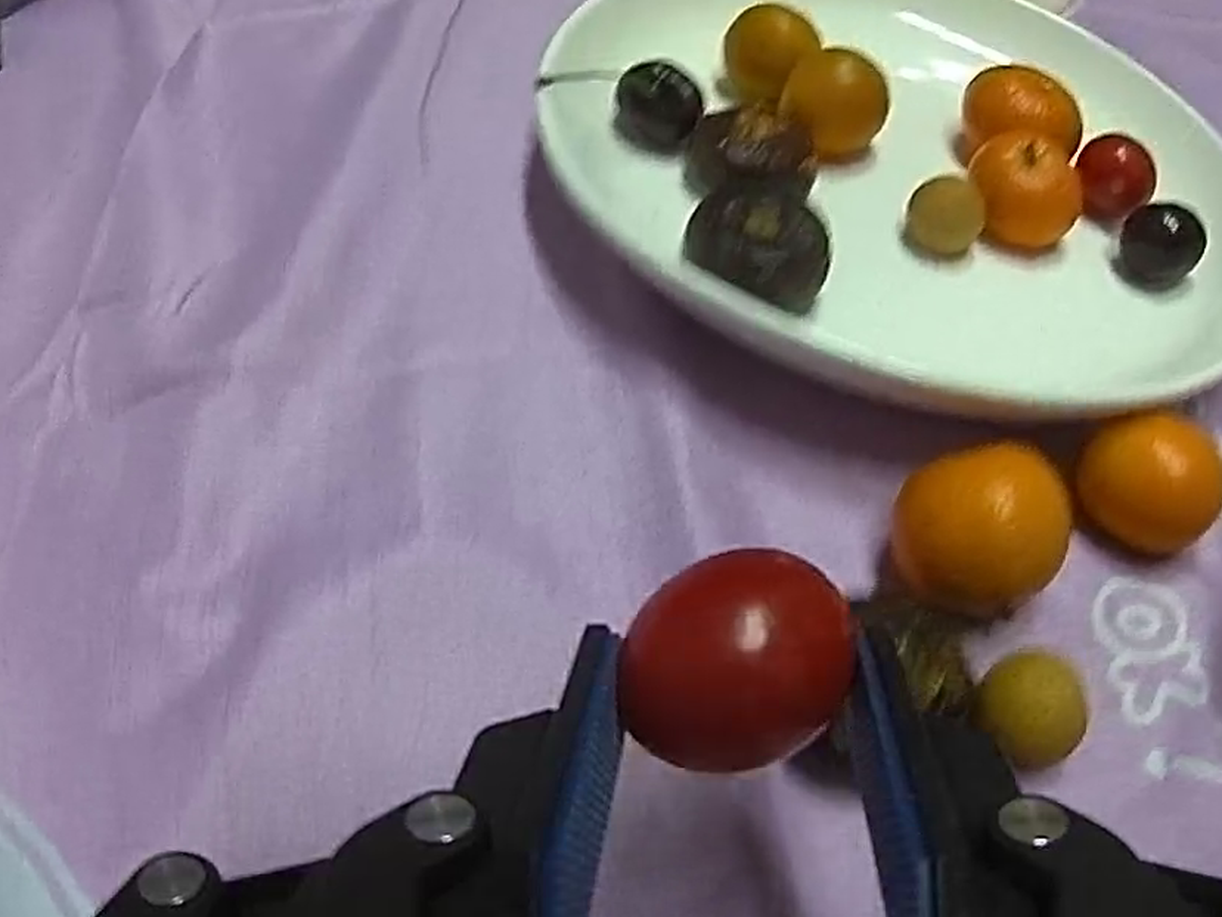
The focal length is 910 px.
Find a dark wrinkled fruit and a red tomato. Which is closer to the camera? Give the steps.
Dark wrinkled fruit: at (751, 237), depth ≈ 23.4 cm
Red tomato: at (735, 663), depth ≈ 10.2 cm
Depths: 10.2 < 23.4
Closer to the camera: red tomato
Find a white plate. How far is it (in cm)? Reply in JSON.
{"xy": [998, 330], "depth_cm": 25.9}
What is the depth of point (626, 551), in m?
0.201
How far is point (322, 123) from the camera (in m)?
0.289
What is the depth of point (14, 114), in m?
0.293
